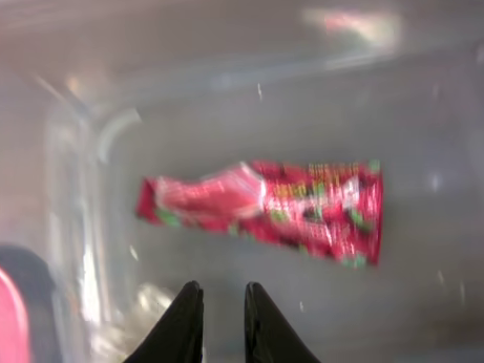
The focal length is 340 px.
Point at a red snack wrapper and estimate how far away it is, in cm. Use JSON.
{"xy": [268, 211], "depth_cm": 18.6}
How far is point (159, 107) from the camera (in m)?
0.21
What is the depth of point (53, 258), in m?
0.20
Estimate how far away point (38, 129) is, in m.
0.22
